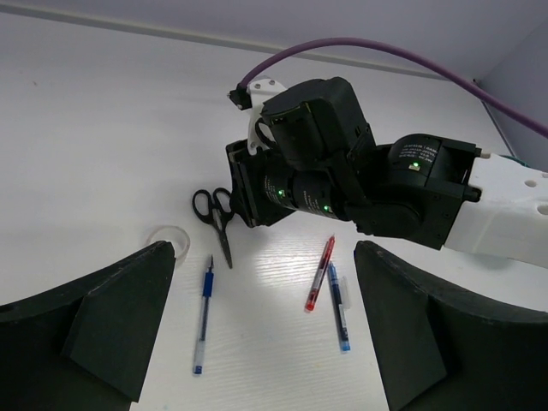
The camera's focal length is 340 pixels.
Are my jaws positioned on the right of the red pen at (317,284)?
no
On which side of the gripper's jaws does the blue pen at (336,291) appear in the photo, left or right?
right
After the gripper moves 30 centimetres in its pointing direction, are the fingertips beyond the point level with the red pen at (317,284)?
yes
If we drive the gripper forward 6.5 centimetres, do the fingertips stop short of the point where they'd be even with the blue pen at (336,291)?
yes
